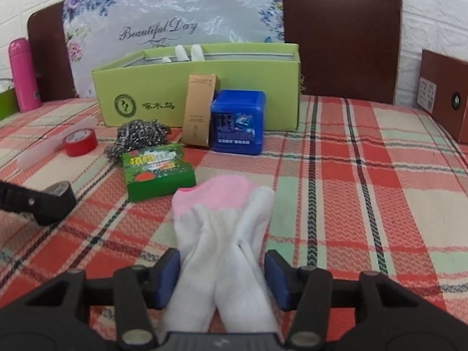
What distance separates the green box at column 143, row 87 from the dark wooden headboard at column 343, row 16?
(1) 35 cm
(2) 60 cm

1

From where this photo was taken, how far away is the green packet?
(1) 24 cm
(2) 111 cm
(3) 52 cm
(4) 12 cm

1

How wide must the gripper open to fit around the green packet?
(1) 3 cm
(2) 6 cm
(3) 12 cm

2

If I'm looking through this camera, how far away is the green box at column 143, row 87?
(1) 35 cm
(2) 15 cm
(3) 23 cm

1

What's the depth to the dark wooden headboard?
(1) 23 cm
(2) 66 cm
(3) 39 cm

3

